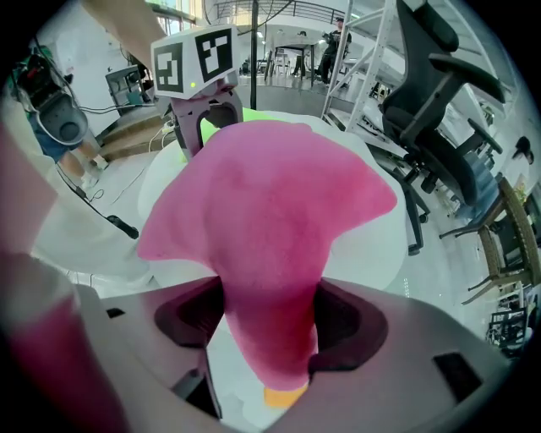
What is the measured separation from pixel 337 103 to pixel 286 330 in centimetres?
160.6

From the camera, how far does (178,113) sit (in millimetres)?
111

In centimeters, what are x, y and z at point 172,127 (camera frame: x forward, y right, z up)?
(69.8, -70.0, 62.9)

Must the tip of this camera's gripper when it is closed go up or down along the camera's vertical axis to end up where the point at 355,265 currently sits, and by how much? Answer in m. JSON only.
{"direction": "down", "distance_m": 0.036}

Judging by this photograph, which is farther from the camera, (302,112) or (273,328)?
(302,112)

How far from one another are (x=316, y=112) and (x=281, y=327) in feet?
5.072

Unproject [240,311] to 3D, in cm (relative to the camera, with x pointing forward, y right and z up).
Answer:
(7.4, -1.9, -6.7)

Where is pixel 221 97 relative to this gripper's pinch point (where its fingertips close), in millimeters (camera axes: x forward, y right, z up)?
(41, -62, 227)

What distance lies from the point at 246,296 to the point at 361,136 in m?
1.068

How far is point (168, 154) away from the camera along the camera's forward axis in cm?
41.3

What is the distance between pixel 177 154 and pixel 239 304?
1.828 feet

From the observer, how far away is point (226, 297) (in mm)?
78

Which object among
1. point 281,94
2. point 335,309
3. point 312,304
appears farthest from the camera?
point 281,94

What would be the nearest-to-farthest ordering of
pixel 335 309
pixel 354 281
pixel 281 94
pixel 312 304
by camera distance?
pixel 335 309 < pixel 312 304 < pixel 354 281 < pixel 281 94

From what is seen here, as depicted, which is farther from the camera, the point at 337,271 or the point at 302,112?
the point at 302,112

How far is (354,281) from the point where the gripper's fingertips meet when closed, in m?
0.176

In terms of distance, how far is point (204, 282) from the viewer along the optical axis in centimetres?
6.8

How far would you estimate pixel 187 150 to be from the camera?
0.487 ft

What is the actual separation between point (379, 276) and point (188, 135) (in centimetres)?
36.7

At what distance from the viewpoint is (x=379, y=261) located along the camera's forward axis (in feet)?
0.596

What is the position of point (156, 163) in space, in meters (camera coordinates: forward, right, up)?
(0.394, -0.440, 0.197)

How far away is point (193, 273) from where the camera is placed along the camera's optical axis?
0.229 m

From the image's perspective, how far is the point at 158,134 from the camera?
28.69 inches

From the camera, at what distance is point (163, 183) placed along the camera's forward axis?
35.3cm

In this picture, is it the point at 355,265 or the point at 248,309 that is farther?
the point at 355,265

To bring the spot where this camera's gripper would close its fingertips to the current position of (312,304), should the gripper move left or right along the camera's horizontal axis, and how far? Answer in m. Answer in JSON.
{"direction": "right", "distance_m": 0.038}

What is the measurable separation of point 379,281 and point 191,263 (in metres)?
0.365
